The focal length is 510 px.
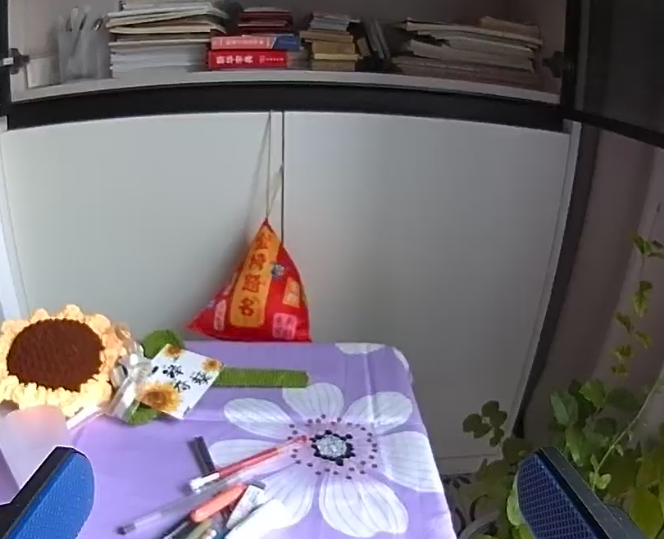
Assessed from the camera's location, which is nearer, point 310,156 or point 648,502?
point 648,502

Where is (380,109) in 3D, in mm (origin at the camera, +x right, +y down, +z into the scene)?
(84, -271, 824)

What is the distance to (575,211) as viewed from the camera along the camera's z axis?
2.986 feet

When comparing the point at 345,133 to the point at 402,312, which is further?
the point at 402,312

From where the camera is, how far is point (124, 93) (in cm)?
77.6

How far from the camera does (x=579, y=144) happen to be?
853mm

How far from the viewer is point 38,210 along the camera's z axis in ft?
2.670

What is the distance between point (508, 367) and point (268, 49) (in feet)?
2.605

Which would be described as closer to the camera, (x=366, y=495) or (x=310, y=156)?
(x=366, y=495)

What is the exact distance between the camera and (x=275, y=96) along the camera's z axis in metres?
0.804

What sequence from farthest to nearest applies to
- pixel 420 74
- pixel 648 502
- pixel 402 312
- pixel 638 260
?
pixel 402 312, pixel 420 74, pixel 638 260, pixel 648 502

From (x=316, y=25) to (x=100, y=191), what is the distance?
51.2 cm

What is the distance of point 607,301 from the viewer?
851mm

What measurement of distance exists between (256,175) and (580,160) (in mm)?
604

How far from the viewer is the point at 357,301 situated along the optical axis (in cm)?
94.0

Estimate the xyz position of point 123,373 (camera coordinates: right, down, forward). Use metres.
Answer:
(-0.253, 0.125, 0.568)

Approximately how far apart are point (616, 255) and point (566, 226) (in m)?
0.123

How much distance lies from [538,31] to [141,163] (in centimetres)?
79.8

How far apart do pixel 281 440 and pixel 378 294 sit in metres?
0.448

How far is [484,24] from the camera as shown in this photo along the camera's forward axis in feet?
2.848

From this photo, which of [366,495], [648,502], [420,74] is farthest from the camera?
[420,74]

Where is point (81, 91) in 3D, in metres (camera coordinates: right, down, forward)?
(-0.427, -0.316, 0.761)

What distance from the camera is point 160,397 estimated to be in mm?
552
